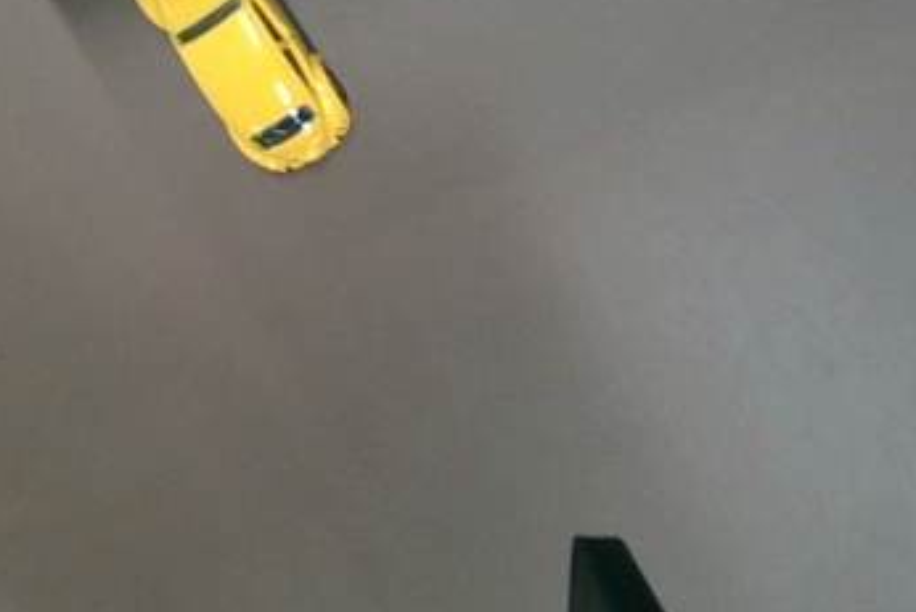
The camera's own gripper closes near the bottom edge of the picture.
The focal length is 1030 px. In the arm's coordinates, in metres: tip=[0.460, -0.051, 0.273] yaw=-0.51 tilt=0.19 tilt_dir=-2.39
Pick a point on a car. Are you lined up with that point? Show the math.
Car: at (242, 43)
Spot straight below the gripper: (347, 175)
Gap right in the image ≈ -0.037 m
Gap up in the image ≈ 0.060 m
Image right, in the arm's axes = (cos(yaw), sin(yaw)) = (cos(-0.51), sin(-0.51)) = (0.873, -0.488)
Image up, in the arm's axes = (-sin(yaw), cos(yaw)) = (0.488, 0.873)
Move = gap right * image right + gap up * image up = -0.037 * (0.873, -0.488) + 0.060 * (0.488, 0.873) = (-0.003, 0.070) m
Target = tip + move = (0.460, -0.051) + (-0.003, 0.070) = (0.457, 0.019) m
Length of the move = sqrt((-0.003)^2 + 0.070^2) = 0.070 m
Lined up (within 0.02 m)? 0.070 >= 0.02, so no
